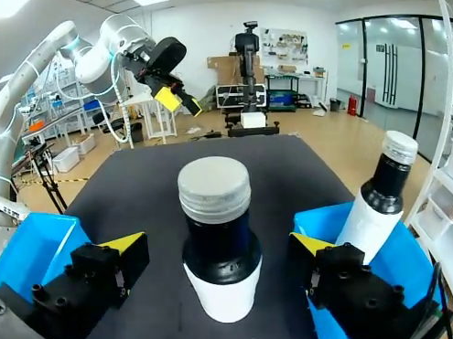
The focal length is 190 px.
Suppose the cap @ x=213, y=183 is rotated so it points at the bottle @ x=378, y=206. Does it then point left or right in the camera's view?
right
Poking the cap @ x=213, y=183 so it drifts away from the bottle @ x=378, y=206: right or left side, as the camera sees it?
right
